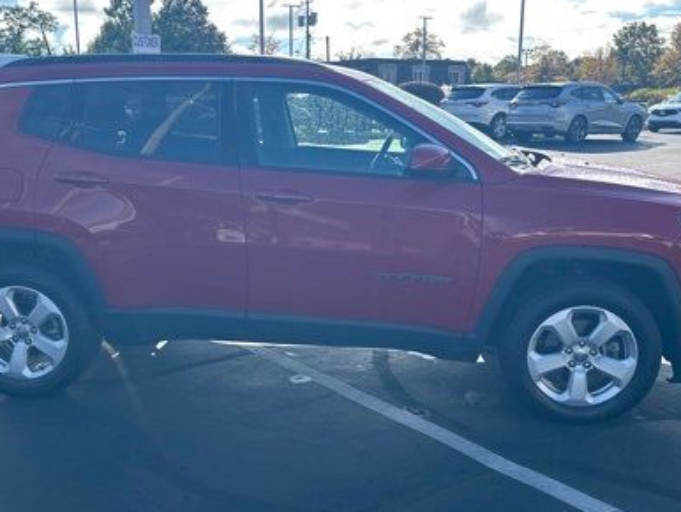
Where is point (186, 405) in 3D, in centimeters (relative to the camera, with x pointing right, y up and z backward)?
(-91, -88, -489)

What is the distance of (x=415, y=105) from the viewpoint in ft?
16.0

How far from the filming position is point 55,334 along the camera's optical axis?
4.87m

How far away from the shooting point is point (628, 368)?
4651 mm

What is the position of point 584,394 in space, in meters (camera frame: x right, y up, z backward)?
(1.34, -0.77, -4.69)

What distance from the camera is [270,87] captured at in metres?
4.79

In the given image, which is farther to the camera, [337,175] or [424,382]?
[424,382]

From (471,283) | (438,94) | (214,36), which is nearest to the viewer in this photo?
(471,283)

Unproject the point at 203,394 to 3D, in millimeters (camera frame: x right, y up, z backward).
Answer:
(-837, -847, -5067)

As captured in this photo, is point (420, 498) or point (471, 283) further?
point (471, 283)

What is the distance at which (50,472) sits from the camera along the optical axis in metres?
3.99

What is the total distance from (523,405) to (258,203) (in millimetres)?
1884

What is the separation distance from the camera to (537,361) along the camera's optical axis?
4.66m

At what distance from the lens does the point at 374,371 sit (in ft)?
18.3

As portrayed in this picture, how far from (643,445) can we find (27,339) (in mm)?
3501

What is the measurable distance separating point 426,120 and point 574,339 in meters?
1.45

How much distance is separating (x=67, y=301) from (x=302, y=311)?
1.38 meters

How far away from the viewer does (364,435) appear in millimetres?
4521

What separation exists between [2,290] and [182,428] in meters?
1.36

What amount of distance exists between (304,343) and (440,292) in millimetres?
821

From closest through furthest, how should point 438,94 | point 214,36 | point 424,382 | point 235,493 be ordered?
1. point 235,493
2. point 424,382
3. point 438,94
4. point 214,36

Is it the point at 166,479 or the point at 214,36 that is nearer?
the point at 166,479

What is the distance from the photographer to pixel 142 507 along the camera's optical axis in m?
3.67
